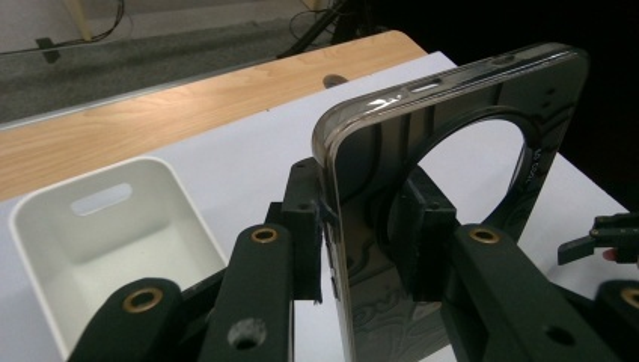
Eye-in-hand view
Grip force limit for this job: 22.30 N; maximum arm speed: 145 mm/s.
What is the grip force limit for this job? 22.30 N
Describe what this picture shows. A black robotic gripper holds a shiny, dark, phone-like object with a large round opening above a white-covered table, with an empty white bin to the left.
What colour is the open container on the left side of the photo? White
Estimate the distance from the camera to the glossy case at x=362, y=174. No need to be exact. roughly 9 cm
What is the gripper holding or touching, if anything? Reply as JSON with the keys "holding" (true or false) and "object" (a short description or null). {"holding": true, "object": "shiny dark phone-like object with a large round opening"}
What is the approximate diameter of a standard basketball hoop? A standard basketball hoop is about 45.7 cm (18 inches) in diameter.
